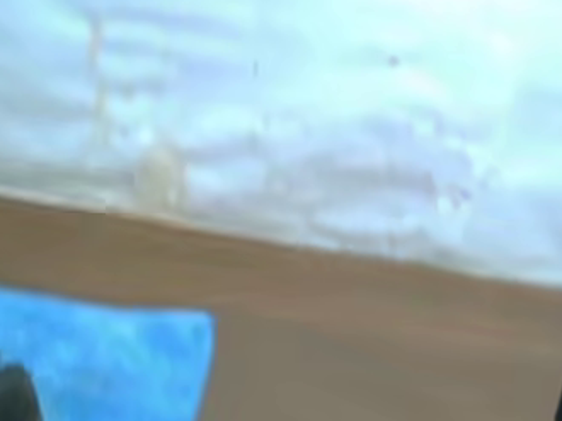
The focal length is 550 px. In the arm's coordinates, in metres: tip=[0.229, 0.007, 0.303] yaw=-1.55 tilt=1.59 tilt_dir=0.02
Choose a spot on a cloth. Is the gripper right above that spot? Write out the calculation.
Cloth: pixel (92, 372)
Going straight down, the gripper lands: below the picture
Gap right in the picture ≈ -0.127 m
Gap up in the picture ≈ 0.280 m
Picture right, in the arm's axes = (cos(yaw), sin(yaw)) = (cos(-1.55), sin(-1.55)) = (0.021, -1.000)
Picture up, in the arm's axes = (-sin(yaw), cos(yaw)) = (1.000, 0.021)
Move = gap right × picture right + gap up × picture up = -0.127 × (0.021, -1.000) + 0.280 × (1.000, 0.021) = (0.277, 0.133) m
Goal = tip + move = (0.229, 0.007) + (0.277, 0.133) = (0.506, 0.140) m
Length of the move = √(0.277² + 0.133²) = 0.307 m
Lined up (within 0.02 m)? 0.307 ≥ 0.02, so no
